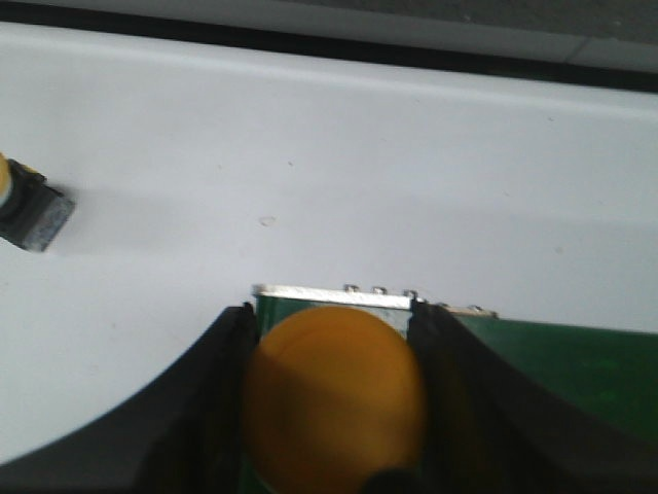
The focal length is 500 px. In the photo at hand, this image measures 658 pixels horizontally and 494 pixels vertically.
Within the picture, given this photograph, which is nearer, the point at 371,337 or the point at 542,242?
the point at 371,337

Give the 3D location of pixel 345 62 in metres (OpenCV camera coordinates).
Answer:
(0.011, -0.109, 0.340)

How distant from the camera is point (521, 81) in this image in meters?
0.342

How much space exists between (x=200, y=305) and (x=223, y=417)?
20.5cm

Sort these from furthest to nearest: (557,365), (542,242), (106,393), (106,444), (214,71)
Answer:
(214,71) > (542,242) > (106,393) > (557,365) > (106,444)

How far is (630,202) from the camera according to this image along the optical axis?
0.321m

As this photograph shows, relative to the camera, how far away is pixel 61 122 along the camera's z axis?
0.317m

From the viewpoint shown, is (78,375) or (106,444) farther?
(78,375)

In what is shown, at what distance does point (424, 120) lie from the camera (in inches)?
13.01

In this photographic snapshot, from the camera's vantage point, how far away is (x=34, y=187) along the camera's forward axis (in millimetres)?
266

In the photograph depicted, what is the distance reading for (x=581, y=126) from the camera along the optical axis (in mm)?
335

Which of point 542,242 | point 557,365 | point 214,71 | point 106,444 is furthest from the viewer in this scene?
point 214,71

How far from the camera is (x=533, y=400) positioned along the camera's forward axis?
79mm

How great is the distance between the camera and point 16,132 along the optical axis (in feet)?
1.033

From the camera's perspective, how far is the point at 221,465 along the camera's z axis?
94 mm

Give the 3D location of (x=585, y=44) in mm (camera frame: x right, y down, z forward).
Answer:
(156, -109, 310)

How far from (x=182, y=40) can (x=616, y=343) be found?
1.007 ft

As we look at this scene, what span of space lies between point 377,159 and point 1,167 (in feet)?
0.664

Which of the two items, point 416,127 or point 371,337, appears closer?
point 371,337

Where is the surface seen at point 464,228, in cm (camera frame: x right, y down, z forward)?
(8.3, 0.3, 31.1)

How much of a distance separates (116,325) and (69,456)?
24.2 centimetres

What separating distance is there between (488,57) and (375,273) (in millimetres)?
166

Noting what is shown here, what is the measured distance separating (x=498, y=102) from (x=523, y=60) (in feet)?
0.112
